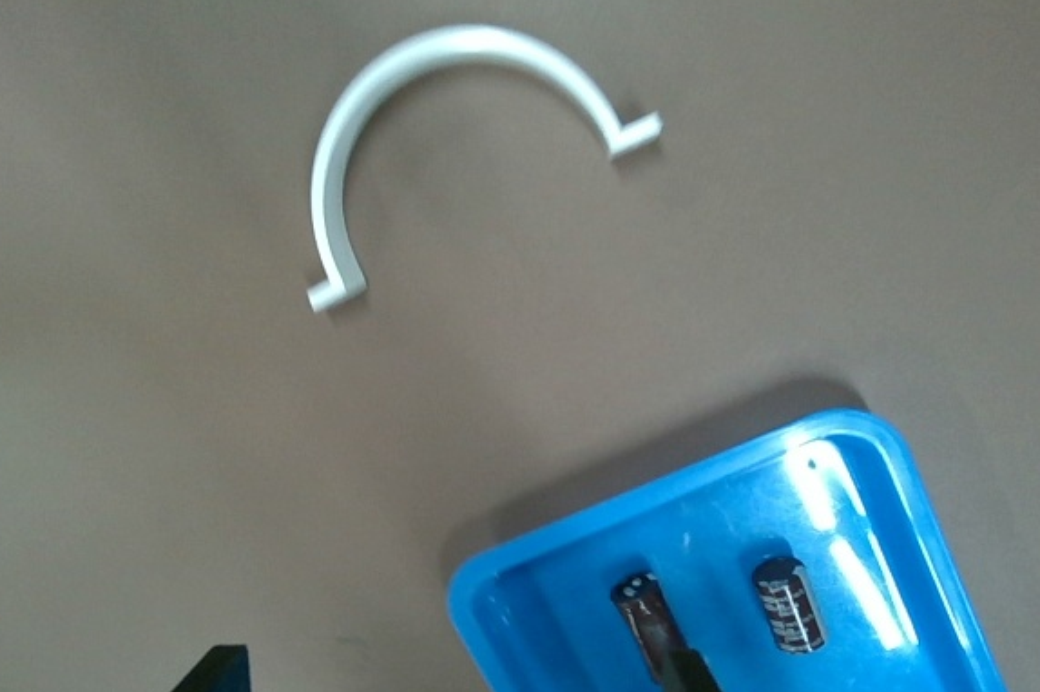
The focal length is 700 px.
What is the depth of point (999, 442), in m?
0.373
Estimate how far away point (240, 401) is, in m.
0.426
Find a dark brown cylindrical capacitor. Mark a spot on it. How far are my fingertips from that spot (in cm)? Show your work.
Where the fingertips would meet: pixel (456, 686), depth ≈ 16.4 cm
Dark brown cylindrical capacitor: pixel (781, 580), depth ≈ 38.1 cm
Ahead = object depth - fingertip depth = 38.1 - 16.4 = 21.7 cm
Right of the fingertips ≈ 16.3 cm
Down from the fingertips ≈ 2.5 cm
Total distance = sqrt(ahead^2 + right^2 + down^2) = sqrt(21.7^2 + 16.3^2 + 2.5^2) = 27.3 cm
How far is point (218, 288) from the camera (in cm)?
40.8
